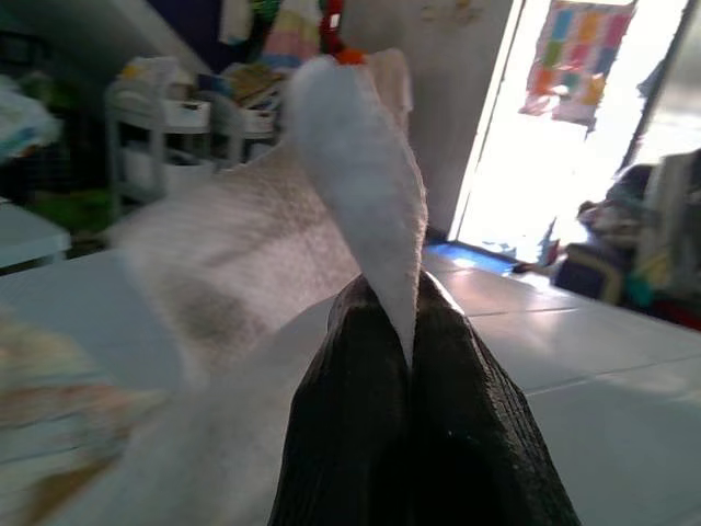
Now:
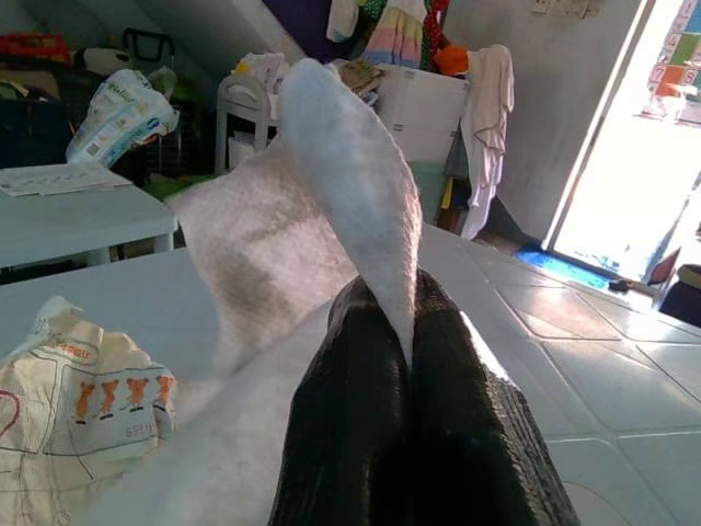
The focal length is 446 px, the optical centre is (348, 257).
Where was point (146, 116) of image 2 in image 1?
[19, 126]
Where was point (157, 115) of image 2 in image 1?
[33, 125]
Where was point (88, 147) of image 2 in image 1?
out of view
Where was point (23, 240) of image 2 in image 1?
out of view
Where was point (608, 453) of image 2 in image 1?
hidden
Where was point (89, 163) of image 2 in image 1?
out of view
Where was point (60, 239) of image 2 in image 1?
out of view
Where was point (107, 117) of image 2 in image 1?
out of view
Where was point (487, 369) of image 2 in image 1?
on the gripper
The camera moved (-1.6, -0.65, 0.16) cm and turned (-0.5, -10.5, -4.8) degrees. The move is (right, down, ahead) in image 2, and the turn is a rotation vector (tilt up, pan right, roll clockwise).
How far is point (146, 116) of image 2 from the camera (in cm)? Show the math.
In image 1: (19, 126)
Lens distortion: small
With the camera's turn undone = (19, 126) rotated by (0.5, 10.5, 4.8) degrees = (141, 114)
Shift in x = 141 - 146 = -5 px, too small to triangulate
Estimated depth ≈ 149.5 cm
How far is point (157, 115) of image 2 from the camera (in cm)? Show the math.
In image 1: (33, 125)
Lens distortion: small
With the camera's turn undone = (33, 125) rotated by (0.5, 10.5, 4.8) degrees = (152, 114)
Shift in x = 152 - 157 = -5 px, too small to triangulate
Estimated depth ≈ 151.8 cm
